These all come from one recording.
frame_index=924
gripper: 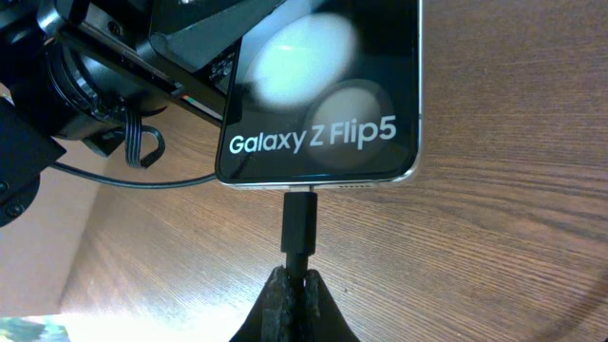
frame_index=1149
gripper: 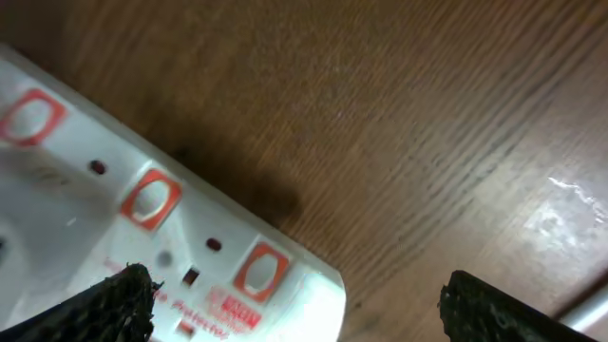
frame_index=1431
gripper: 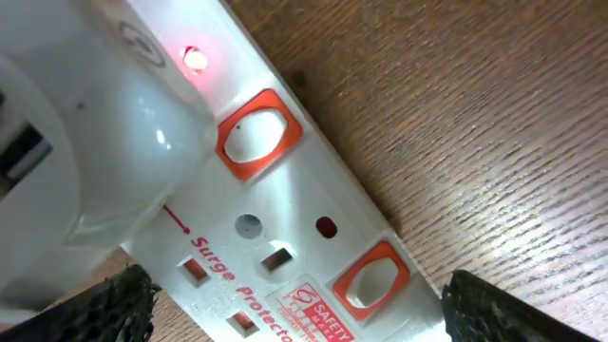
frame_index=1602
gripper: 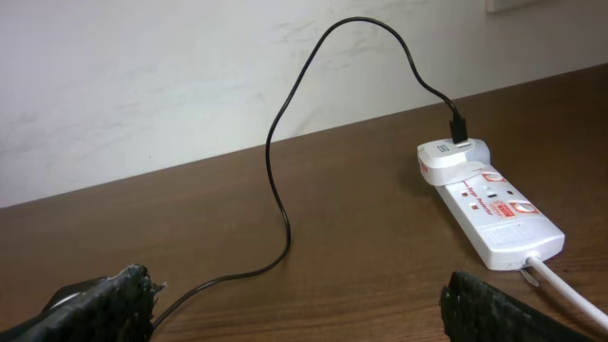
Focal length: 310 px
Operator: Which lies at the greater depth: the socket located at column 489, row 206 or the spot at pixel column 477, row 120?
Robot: spot at pixel column 477, row 120
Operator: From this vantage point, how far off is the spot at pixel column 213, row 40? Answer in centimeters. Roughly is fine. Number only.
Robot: 54
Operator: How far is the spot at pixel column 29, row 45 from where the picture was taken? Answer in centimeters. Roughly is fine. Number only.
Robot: 53
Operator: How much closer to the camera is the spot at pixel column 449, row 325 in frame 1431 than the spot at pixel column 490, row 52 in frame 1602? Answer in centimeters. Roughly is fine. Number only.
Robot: 46
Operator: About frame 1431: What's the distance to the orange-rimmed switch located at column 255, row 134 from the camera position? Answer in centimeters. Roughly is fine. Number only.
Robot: 8
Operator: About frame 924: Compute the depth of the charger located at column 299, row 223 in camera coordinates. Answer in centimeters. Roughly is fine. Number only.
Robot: 9
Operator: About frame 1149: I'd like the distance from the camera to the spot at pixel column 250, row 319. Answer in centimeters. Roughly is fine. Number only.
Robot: 13
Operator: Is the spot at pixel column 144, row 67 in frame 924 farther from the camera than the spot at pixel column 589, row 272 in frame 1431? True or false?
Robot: True.
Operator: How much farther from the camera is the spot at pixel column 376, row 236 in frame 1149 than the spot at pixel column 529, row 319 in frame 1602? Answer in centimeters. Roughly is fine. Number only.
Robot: 9
